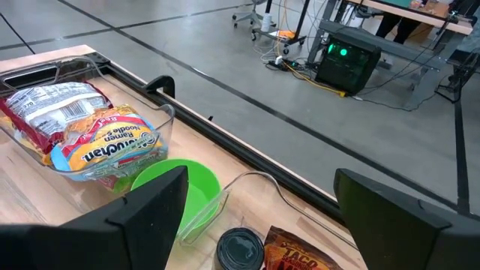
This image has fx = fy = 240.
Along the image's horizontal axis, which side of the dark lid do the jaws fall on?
right
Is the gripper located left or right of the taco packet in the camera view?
left
